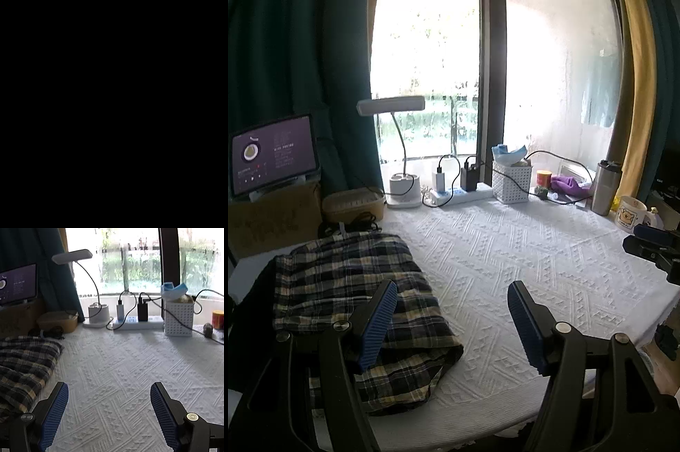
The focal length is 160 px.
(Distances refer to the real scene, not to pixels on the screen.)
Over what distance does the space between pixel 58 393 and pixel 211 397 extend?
300 mm

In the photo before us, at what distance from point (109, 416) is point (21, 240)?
2.402 feet

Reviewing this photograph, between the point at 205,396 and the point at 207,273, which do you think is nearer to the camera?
the point at 205,396

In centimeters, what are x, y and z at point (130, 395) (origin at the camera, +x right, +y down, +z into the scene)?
(3.7, 11.3, 30.9)

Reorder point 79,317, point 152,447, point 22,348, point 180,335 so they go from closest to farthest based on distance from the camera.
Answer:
point 152,447 < point 22,348 < point 180,335 < point 79,317

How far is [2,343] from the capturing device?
41.1cm

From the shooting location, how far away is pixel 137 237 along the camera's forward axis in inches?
21.28

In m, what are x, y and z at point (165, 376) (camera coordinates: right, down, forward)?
(0.122, 0.083, 0.346)

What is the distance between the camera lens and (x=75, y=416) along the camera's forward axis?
0.890ft

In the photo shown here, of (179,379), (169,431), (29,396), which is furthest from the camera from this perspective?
(179,379)

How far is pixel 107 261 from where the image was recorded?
61.7 centimetres

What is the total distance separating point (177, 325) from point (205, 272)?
10.56 inches

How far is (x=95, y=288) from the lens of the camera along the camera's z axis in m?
0.670

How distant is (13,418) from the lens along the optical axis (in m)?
0.249

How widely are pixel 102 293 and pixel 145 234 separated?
32.0cm

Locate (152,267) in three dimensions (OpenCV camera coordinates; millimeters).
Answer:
(165, -295, 590)

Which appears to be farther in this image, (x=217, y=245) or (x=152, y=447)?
(x=217, y=245)

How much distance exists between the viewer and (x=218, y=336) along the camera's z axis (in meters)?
0.459

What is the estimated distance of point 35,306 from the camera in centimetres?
59.0

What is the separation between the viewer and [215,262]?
18.62 inches

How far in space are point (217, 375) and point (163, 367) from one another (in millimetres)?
137

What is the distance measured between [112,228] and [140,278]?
9.63 inches

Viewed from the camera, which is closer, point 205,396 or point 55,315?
point 205,396
